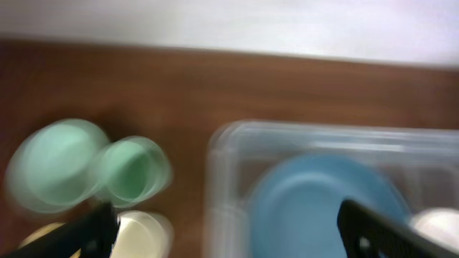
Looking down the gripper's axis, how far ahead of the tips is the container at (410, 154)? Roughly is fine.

The approach depth from the fingertips to the container at (410, 154) is about 25 centimeters.

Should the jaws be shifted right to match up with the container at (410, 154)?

yes

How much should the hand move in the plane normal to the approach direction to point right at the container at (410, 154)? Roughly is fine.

The in-plane displacement from the gripper axis to the container at (410, 154) amounts to 29 centimeters to the right and 13 centimeters down.

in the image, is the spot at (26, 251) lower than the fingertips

Yes.

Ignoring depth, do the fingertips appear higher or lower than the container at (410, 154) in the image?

The fingertips are lower in the image.

